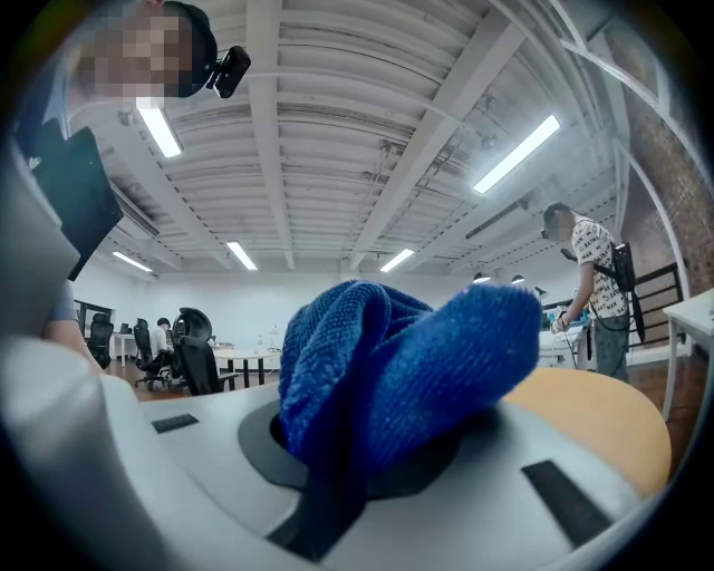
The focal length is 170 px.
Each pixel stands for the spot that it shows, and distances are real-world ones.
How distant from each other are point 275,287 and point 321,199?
225.0 centimetres

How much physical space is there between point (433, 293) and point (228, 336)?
4.815 metres

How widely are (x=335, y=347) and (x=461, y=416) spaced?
0.074 meters

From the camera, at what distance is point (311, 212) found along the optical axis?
93.18 inches

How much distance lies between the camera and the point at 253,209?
7.174 ft

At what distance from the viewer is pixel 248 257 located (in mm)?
2567

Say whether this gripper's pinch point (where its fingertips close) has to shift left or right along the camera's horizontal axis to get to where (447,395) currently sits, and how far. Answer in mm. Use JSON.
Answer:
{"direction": "right", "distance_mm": 49}

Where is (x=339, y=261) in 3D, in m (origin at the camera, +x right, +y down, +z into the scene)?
(-0.395, -0.513, 3.826)

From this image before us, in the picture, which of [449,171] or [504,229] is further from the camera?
[504,229]

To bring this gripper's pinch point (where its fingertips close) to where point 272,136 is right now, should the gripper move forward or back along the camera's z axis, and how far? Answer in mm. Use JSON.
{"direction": "forward", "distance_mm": 1005}

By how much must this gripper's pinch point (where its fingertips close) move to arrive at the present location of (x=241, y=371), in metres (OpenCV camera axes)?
(-2.585, 1.931, 2.996)

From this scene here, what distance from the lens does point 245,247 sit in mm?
3111

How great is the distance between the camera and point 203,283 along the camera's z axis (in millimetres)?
3032

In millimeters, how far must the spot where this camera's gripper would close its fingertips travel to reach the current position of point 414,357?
49

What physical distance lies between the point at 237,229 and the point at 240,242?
453 mm

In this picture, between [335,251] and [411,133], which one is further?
[335,251]

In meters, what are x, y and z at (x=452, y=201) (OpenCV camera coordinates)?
(1.459, -1.264, 2.227)

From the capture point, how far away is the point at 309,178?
180.4 cm

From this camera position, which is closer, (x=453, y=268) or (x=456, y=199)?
(x=456, y=199)

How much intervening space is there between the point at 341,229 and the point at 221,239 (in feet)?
7.891

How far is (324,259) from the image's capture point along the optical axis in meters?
3.825

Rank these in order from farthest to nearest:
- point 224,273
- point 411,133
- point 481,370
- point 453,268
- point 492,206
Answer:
1. point 453,268
2. point 224,273
3. point 492,206
4. point 411,133
5. point 481,370

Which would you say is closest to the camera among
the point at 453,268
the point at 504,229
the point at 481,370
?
the point at 481,370

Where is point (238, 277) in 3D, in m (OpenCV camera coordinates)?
(-2.627, -0.149, 3.284)

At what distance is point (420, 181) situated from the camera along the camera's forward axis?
6.324 ft

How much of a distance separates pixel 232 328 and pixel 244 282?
1036mm

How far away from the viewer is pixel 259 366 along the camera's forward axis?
1786mm
